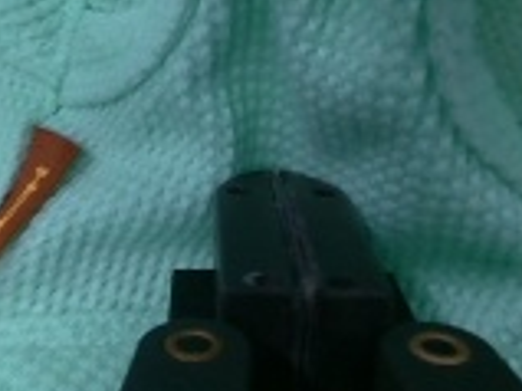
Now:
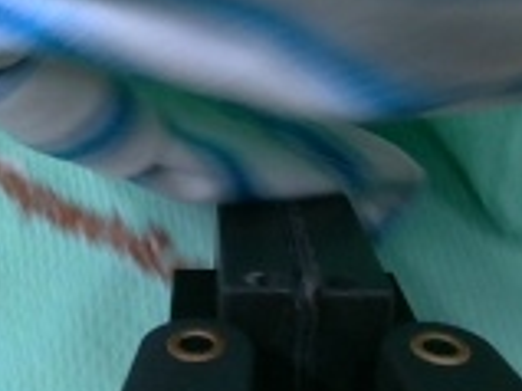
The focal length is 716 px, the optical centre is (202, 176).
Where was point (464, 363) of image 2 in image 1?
on the gripper
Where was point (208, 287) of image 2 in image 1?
on the gripper
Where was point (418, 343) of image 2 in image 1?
on the gripper
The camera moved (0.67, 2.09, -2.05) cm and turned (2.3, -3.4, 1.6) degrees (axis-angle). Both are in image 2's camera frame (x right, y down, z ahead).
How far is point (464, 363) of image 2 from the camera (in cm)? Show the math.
In image 1: it moves with the camera, so can't triangulate
Depth by eye ≈ 6.4 cm
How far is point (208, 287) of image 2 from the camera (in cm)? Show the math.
In image 1: it moves with the camera, so can't triangulate
Depth by eye ≈ 8.4 cm
